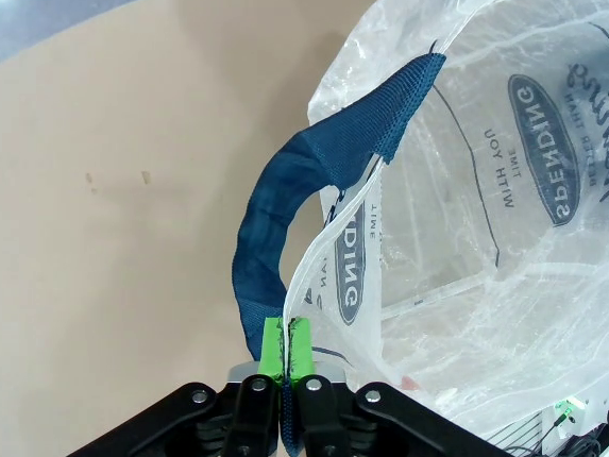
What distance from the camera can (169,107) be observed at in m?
0.345

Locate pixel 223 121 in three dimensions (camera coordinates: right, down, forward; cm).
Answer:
(-7.8, -10.3, 35.7)

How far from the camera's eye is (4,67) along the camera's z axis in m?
0.301

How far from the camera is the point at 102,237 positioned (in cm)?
33.8

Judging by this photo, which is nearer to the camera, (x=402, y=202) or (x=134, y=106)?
(x=134, y=106)

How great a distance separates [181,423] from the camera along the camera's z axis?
0.090 m

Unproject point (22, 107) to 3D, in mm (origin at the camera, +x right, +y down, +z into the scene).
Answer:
(-292, -126, 311)

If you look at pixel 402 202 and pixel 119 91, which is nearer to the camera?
pixel 119 91

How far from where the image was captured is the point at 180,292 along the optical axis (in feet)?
1.172

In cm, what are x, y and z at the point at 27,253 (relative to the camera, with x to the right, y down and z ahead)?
(-28.2, 2.6, 32.1)

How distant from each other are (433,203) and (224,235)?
0.219 meters

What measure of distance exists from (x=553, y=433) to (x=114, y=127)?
39.09 inches

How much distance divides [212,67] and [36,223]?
238 mm

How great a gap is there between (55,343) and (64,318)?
0.107 ft

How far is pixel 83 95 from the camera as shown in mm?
326

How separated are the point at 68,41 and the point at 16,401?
405 millimetres

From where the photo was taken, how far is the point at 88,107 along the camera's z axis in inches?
12.91

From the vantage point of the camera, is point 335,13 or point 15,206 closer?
point 15,206

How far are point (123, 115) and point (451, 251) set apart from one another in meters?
0.369

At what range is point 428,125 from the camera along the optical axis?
1.261ft

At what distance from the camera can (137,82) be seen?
0.337m
